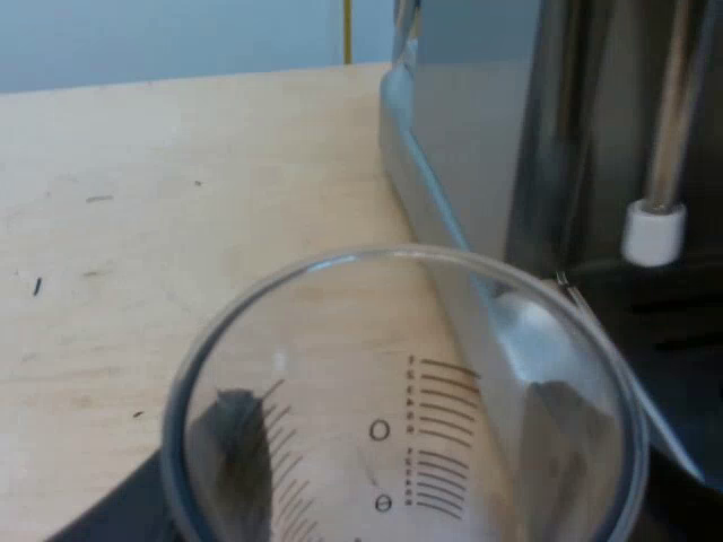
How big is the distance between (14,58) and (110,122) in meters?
0.487

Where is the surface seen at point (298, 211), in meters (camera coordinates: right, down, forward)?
(-0.036, -0.038, 0.343)

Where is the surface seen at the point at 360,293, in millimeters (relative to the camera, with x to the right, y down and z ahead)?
(-2, 1, 113)

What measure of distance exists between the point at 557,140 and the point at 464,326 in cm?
9.2

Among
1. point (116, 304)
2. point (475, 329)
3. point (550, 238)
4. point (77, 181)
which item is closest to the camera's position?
point (475, 329)

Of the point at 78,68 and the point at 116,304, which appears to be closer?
the point at 116,304

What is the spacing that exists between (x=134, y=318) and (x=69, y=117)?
0.650 ft

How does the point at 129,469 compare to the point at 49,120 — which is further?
the point at 49,120

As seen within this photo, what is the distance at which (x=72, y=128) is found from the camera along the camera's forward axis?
1.345ft

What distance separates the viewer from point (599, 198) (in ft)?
0.648

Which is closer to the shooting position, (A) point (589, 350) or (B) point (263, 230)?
(A) point (589, 350)

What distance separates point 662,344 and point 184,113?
0.326 m

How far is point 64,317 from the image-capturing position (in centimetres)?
28.5

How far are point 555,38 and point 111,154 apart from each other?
288mm

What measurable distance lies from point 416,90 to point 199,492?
0.232 m

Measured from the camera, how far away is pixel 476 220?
0.229 m

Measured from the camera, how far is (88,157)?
1.260 ft

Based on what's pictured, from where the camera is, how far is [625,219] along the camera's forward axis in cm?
20.3

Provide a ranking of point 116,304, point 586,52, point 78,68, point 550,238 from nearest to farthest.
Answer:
1. point 586,52
2. point 550,238
3. point 116,304
4. point 78,68

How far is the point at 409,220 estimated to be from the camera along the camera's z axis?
1.101ft

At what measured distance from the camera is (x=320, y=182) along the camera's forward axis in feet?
1.194

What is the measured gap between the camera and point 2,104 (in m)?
0.434

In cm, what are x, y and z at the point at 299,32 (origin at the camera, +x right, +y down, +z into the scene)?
(-8.8, -32.1, 86.3)
